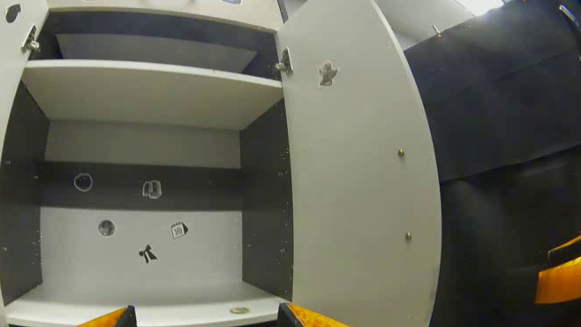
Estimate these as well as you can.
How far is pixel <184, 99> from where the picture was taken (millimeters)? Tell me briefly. Pixel <184, 99> lies at roughly 495 millimeters from the camera.
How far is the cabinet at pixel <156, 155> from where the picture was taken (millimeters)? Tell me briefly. The cabinet at pixel <156, 155> lies at roughly 589 millimeters from the camera.
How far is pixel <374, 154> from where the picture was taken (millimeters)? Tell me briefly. Pixel <374, 154> lies at roughly 324 millimeters from the camera.
